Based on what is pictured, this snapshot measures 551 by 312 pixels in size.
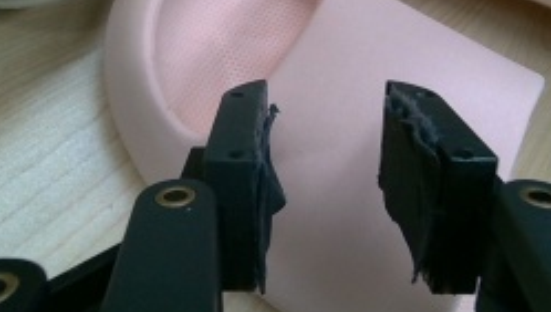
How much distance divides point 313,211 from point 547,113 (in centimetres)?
19.3

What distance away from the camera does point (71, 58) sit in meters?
0.17

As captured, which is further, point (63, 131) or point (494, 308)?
point (63, 131)

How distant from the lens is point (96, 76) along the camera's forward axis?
175 mm

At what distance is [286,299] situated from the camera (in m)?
0.16

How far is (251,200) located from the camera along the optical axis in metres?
0.08

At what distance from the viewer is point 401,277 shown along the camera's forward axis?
0.445 ft

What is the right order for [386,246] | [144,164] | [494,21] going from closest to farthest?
[386,246], [144,164], [494,21]

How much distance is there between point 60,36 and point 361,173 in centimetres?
12.1

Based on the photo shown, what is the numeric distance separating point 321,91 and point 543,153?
0.17 metres

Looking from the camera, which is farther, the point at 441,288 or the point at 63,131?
the point at 63,131

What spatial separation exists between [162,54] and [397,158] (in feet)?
0.30

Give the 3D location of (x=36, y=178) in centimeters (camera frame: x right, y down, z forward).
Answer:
(-7.8, 0.7, 15.7)

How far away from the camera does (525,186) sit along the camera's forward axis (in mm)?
76

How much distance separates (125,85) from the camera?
0.491 feet

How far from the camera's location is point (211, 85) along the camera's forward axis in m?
0.17

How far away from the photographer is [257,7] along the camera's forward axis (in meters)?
0.18

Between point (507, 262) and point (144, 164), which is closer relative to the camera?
point (507, 262)

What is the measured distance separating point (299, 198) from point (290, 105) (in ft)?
0.09

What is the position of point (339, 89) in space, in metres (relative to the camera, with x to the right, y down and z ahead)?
(0.019, -0.020, 0.139)

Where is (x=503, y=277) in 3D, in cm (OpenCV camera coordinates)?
(3.5, 1.8, 7.5)

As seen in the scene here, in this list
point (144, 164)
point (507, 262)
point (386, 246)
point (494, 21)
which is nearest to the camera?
point (507, 262)
